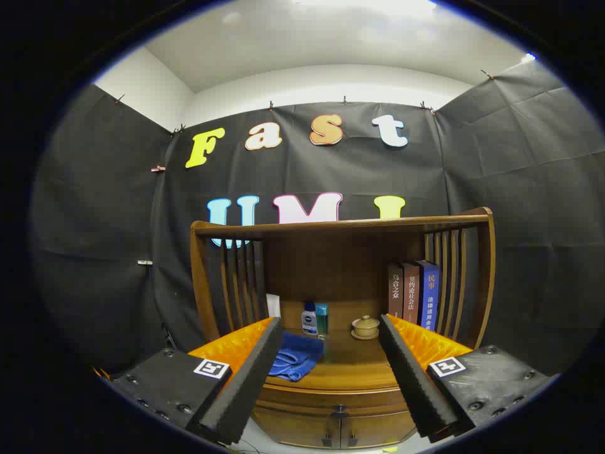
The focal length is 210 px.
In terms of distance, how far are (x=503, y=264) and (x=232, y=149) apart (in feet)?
5.37

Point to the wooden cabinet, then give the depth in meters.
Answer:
(342, 277), 0.641 meters

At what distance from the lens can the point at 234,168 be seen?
115.1 centimetres

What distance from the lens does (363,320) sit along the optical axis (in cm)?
53.8

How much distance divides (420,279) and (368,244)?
0.24 m

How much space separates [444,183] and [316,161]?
75.1 cm

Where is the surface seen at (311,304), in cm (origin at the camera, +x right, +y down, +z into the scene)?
(2.3, 27.7, 60.2)

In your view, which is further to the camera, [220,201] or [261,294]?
[220,201]

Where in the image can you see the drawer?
[334, 400]

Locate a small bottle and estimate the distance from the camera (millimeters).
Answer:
(309, 318), 592 millimeters

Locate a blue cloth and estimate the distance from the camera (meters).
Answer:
[296,356], 0.377 meters

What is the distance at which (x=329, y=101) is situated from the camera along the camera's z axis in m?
1.18

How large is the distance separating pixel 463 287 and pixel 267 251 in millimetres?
614

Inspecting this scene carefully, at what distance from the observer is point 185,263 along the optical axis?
1.12 m

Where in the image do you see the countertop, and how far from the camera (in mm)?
(351, 366), 379 mm

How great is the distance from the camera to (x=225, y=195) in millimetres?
1129

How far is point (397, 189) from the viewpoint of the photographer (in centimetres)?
98.5

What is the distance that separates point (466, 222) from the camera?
28.4 cm

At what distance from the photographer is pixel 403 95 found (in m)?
1.11

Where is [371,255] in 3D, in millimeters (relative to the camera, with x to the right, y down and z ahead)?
(220, 105, 629)

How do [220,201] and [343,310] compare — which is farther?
[220,201]

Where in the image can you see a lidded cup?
[365, 326]
